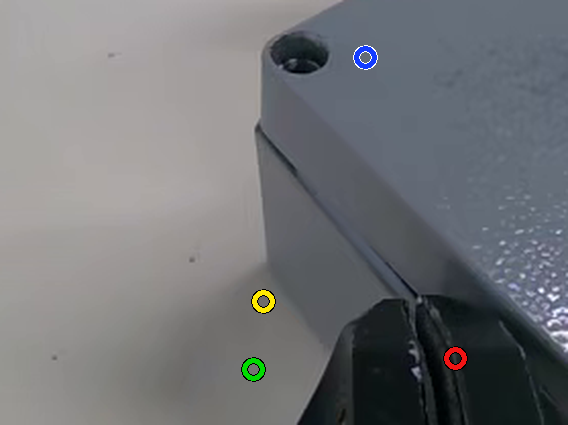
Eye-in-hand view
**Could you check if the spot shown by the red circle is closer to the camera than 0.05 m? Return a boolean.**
false

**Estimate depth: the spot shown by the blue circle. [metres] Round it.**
0.11 m

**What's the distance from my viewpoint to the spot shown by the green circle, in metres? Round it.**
0.14 m

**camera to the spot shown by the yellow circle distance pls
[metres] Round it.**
0.14 m

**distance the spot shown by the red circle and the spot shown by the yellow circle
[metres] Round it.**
0.07 m

